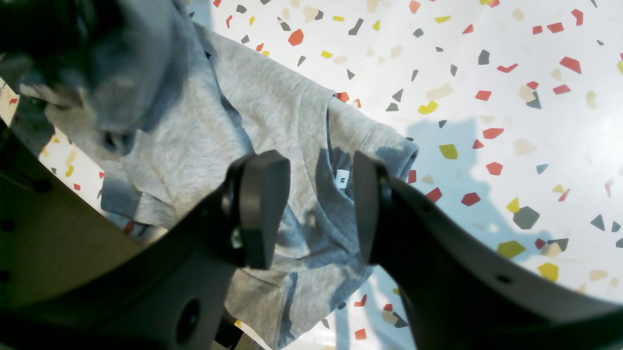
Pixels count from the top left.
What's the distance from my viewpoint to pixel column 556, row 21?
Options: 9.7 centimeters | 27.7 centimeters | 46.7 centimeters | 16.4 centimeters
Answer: 16.4 centimeters
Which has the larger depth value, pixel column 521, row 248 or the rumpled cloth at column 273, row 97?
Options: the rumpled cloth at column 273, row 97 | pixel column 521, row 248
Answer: the rumpled cloth at column 273, row 97
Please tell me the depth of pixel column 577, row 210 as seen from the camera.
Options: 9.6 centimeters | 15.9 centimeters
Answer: 15.9 centimeters
